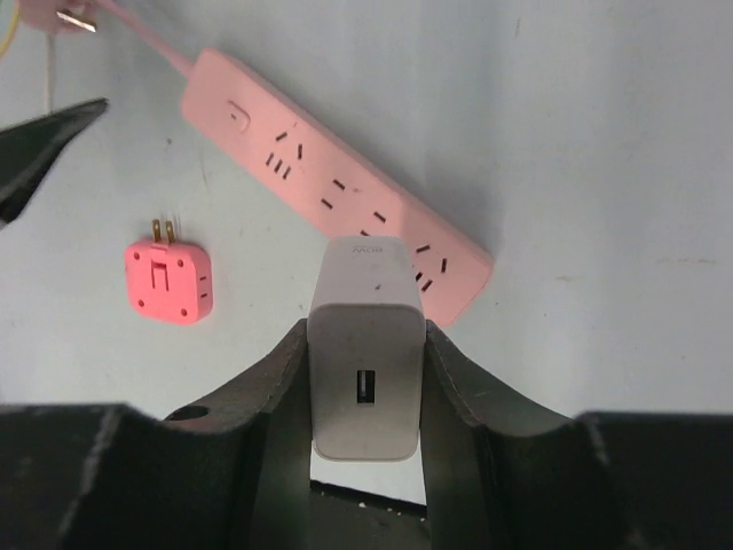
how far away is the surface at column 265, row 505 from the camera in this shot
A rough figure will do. 7 cm
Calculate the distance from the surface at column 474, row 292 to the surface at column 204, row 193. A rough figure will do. 19 cm
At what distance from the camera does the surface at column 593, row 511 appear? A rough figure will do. 4 cm
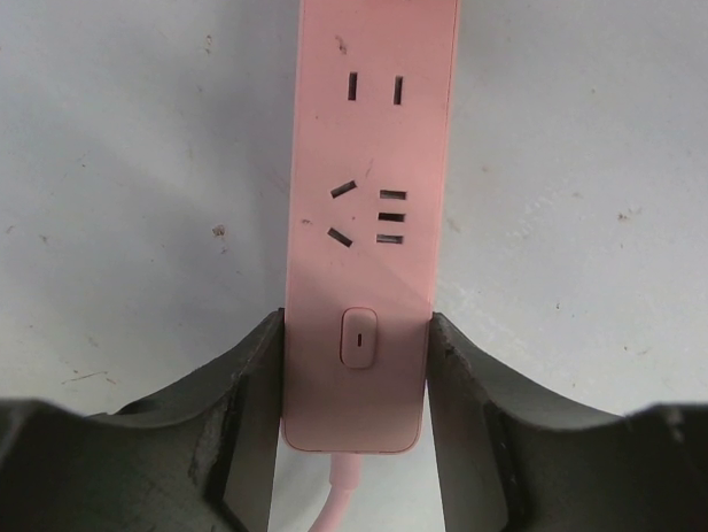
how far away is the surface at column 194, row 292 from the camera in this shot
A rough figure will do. 15 cm
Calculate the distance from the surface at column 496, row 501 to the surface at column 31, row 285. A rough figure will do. 16 cm
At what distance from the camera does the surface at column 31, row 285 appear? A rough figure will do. 15 cm
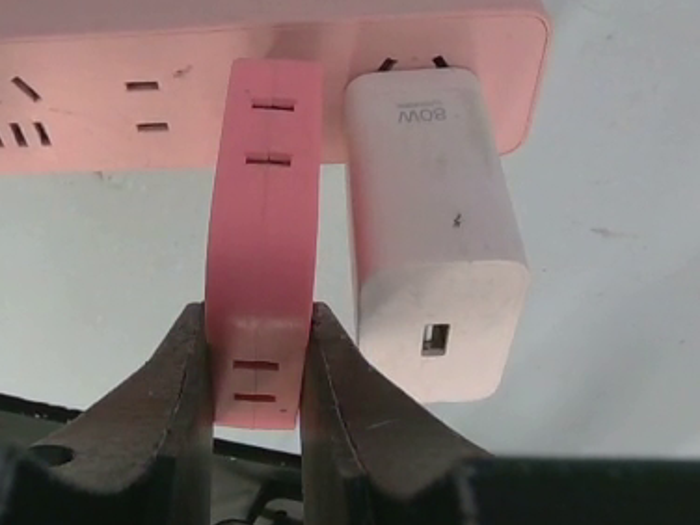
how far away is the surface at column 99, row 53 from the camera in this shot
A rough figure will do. 16 cm
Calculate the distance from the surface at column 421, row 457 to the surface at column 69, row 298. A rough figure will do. 22 cm
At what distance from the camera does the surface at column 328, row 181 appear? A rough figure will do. 23 cm
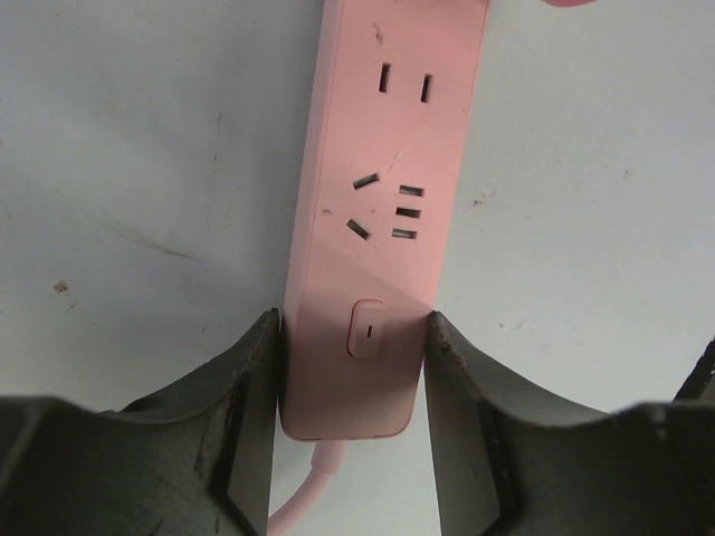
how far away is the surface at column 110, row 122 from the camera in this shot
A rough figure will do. 13 cm
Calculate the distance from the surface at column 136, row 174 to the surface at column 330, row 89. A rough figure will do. 7 cm
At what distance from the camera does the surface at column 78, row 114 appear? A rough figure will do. 13 cm
